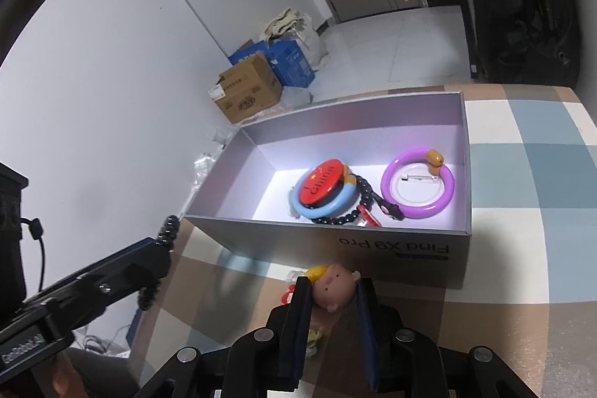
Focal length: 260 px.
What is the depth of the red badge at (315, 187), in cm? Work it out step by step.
Physical size ≈ 4.3 cm
Endpoints: (302, 203), (340, 161)
Size in pixels = sqrt((340 - 302)^2 + (203 - 161)^2) = 57 px
Depth = focal length * physical size / size in pixels = 260 * 4.3 / 57 = 19.6 cm
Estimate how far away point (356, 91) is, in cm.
109.0
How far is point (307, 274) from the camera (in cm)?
12.8
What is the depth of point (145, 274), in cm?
9.9
